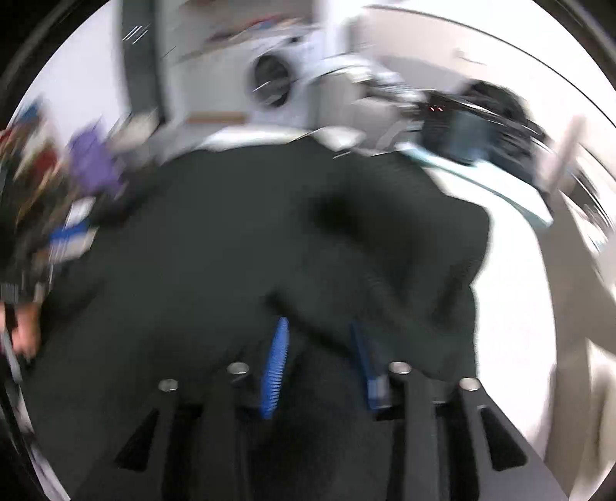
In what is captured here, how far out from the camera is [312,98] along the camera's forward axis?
5.327 ft

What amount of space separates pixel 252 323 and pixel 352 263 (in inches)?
4.24

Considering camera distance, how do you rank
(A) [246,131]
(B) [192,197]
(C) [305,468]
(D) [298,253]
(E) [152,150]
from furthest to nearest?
(E) [152,150] → (A) [246,131] → (B) [192,197] → (D) [298,253] → (C) [305,468]

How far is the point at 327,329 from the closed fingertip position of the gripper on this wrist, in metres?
0.057

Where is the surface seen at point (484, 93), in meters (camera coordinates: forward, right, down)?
(1.165, 1.352, -1.369)

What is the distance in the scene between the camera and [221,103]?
87.73 inches

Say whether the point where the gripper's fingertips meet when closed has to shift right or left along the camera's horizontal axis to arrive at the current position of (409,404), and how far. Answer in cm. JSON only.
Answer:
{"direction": "right", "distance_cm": 2.7}

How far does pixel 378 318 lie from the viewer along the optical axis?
190 millimetres

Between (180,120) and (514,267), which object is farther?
(180,120)

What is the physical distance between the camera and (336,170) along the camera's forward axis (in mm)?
346

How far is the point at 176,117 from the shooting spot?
8.393 ft

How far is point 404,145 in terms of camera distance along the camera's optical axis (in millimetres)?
730

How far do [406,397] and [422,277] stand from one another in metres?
0.161

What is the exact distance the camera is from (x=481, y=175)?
0.649m

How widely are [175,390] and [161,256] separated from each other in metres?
0.212

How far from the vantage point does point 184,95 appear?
7.616ft

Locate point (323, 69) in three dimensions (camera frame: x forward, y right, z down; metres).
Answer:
(1.187, 0.047, -1.293)

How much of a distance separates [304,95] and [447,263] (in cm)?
200.5

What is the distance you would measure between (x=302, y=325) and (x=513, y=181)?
1.026 meters

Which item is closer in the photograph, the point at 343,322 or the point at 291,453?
the point at 291,453

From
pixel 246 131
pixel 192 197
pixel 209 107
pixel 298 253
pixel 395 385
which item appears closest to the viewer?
pixel 395 385

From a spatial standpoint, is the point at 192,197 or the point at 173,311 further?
the point at 192,197

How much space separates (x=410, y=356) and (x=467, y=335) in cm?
5.9

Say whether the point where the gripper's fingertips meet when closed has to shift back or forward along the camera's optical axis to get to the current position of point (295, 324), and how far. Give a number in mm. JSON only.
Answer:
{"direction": "forward", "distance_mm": 57}

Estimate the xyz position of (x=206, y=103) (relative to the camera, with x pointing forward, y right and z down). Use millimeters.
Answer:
(2307, -1423, -2078)

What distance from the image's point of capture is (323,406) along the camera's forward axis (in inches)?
5.70

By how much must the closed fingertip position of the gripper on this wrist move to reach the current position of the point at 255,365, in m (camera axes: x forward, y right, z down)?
(-0.048, -0.024, 0.001)
